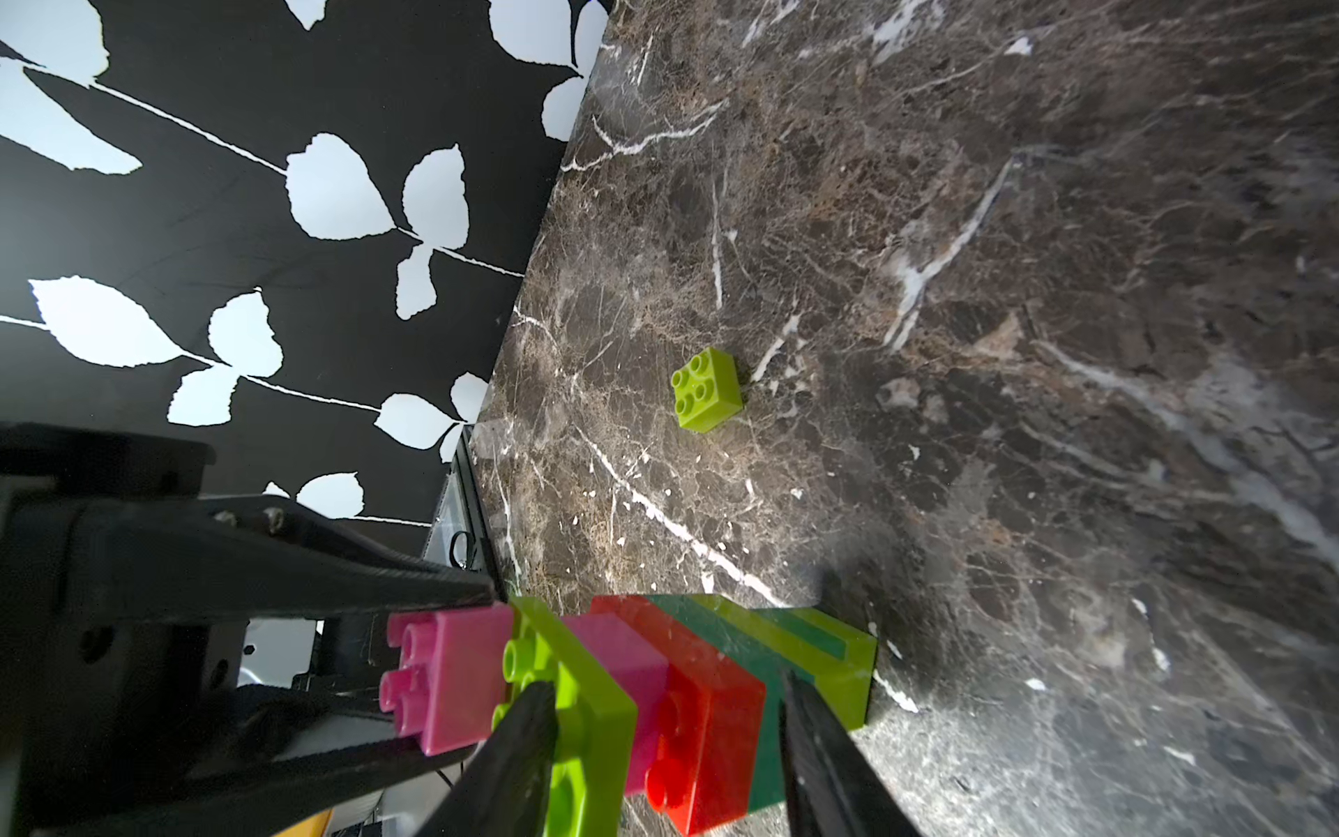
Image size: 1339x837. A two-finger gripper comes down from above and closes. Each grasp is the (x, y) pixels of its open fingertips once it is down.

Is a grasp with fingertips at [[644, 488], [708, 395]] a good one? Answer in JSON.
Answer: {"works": false, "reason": "finger_hits_object"}

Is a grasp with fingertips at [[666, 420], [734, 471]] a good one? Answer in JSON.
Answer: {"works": false, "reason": "slips"}

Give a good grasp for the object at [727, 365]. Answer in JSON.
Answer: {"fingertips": [[672, 437], [760, 342]]}

